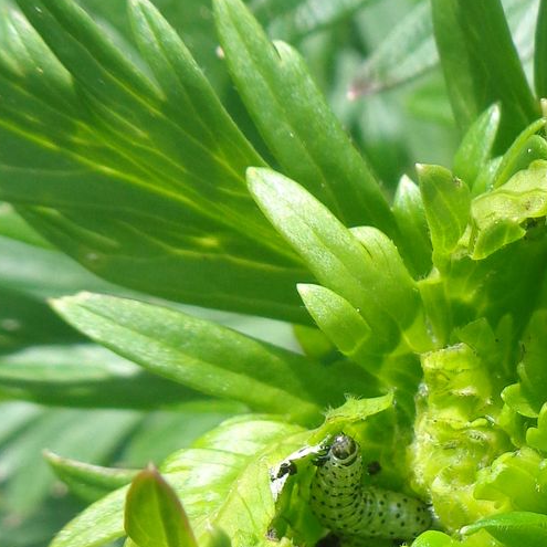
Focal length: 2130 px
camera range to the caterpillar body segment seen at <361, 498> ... 18 centimeters
